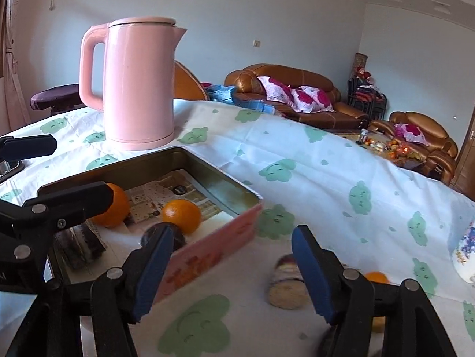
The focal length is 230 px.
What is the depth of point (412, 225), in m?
0.272
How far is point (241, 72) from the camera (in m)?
2.505
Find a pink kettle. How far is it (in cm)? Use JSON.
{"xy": [136, 103], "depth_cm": 33.7}
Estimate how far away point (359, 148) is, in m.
0.354
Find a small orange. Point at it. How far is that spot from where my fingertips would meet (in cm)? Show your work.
Where the fingertips would meet: pixel (233, 231), depth ≈ 12.9 cm
Small orange: pixel (182, 212), depth ≈ 20.7 cm
Ahead = object depth − fingertip depth = 20.7 − 12.9 = 7.8 cm
Right of the fingertips ≈ -4.7 cm
Down from the fingertips ≈ 0.4 cm
Straight-line distance = √(ahead² + right² + down²) = √(7.8² + (-4.7)² + 0.4²) = 9.1 cm
